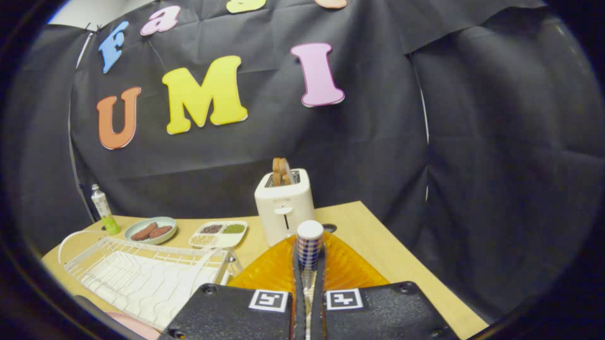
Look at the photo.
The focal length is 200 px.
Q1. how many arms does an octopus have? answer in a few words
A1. eight arms

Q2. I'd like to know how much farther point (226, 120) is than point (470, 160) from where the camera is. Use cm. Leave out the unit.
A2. 20.4

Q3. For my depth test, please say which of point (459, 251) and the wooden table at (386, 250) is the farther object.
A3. point (459, 251)

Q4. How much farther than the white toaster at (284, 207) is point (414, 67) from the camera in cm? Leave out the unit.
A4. 24.9

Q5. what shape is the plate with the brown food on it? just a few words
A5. round

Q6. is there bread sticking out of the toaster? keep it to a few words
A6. yes, there is

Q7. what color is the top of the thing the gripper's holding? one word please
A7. white

